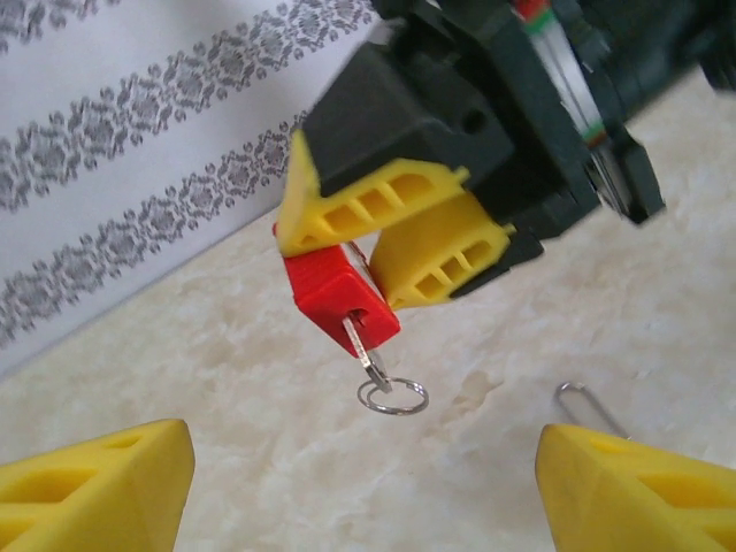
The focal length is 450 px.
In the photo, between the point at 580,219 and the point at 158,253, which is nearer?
the point at 580,219

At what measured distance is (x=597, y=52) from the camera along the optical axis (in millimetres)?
99

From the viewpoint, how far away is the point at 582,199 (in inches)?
4.93

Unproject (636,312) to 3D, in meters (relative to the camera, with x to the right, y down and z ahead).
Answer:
(0.240, 0.028, 0.389)

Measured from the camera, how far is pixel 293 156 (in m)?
0.140

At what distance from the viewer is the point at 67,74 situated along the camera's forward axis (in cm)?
47.9

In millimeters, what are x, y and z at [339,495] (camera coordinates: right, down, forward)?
(-16, 167, 350)

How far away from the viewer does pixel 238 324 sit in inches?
20.46

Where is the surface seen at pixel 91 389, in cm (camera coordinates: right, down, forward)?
(-30.8, 12.5, 51.3)

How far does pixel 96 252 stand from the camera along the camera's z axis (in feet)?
1.882

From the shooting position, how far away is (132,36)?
496 mm

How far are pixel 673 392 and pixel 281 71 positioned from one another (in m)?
0.567

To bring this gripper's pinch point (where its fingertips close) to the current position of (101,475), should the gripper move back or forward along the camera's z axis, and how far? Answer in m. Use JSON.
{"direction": "back", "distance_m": 0.026}

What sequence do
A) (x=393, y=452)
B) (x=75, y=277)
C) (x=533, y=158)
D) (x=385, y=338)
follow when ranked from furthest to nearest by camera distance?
(x=75, y=277) > (x=393, y=452) > (x=385, y=338) > (x=533, y=158)

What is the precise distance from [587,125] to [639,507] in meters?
0.087

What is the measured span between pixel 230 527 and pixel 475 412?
0.216 m

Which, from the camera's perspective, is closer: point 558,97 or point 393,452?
point 558,97

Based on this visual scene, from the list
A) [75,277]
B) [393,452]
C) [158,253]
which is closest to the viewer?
[393,452]

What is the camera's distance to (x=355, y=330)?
0.146 metres

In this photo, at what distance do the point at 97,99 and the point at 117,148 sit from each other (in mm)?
57

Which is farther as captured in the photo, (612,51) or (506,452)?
(506,452)

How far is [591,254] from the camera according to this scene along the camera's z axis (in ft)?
1.471

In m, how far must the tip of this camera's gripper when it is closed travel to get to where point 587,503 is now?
0.042

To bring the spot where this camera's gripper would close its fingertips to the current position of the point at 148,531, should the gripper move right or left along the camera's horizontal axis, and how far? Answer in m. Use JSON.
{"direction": "left", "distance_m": 0.037}

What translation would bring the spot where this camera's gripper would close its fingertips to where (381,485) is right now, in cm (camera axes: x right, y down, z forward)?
(1.5, 12.4, 25.2)

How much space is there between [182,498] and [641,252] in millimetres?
466

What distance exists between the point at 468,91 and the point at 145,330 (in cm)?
55.1
